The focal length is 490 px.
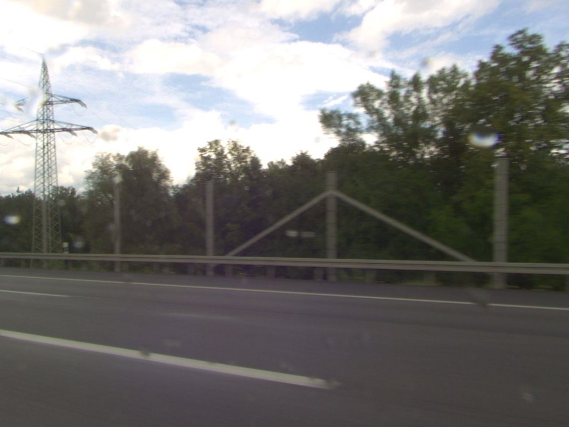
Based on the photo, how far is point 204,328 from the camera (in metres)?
7.99

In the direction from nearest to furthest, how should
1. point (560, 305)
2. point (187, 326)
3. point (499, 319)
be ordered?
point (187, 326) → point (499, 319) → point (560, 305)

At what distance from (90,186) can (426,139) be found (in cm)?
3174

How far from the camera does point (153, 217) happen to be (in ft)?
162

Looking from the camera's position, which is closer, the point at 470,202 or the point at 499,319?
the point at 499,319

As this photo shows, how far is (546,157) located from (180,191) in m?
37.6

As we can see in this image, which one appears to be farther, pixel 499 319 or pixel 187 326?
pixel 499 319

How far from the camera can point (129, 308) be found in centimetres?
1023

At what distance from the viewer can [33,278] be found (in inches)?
680

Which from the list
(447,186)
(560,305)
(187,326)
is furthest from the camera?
(447,186)

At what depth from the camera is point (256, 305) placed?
35.9ft

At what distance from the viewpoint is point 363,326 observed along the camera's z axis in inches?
336

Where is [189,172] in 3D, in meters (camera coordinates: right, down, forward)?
(-10.08, -4.17, 51.41)

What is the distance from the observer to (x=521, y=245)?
118ft

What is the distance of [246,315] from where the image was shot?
9339mm

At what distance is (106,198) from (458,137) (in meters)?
33.5

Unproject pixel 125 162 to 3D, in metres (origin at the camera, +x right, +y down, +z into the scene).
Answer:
(-17.34, -5.41, 51.87)

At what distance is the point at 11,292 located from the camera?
1280 centimetres

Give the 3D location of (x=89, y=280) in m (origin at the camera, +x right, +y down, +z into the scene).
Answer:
(-7.10, 2.34, 17.07)

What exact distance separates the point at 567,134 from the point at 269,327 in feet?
112

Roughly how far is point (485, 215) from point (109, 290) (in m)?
30.7

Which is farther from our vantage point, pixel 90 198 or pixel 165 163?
pixel 165 163

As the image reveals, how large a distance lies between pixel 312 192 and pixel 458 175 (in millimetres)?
12820
